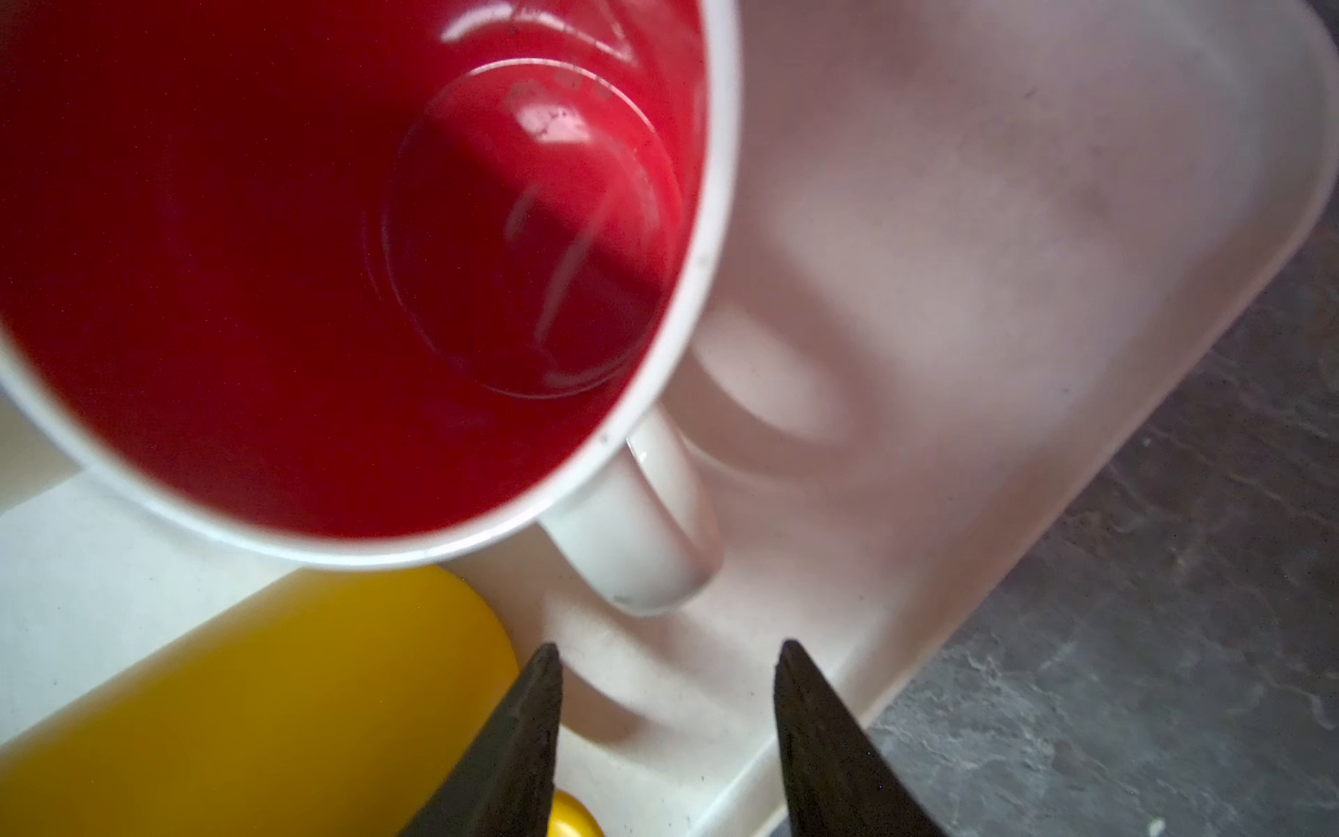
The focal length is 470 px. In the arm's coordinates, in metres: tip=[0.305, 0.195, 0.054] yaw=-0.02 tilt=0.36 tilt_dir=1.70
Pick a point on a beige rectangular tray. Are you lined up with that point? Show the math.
Beige rectangular tray: pixel (1034, 184)
Going straight down, the gripper lands at: (672, 582)
Error right in the picture ≈ 0.088 m
Error up in the picture ≈ 0.101 m
Picture right, in the arm's axes = (cos(yaw), sin(yaw)) = (cos(-0.02), sin(-0.02)) = (1.000, -0.020)
Picture up, in the arm's axes = (-sin(yaw), cos(yaw)) = (0.020, 1.000)
Move = error right × picture right + error up × picture up = 0.088 × (1.000, -0.020) + 0.101 × (0.020, 1.000) = (0.090, 0.099) m
Target = tip + move = (0.305, 0.195) + (0.090, 0.099) = (0.395, 0.294) m
Length of the move = √(0.090² + 0.099²) = 0.134 m
Lined up (within 0.02 m)? 0.134 ≥ 0.02, so no
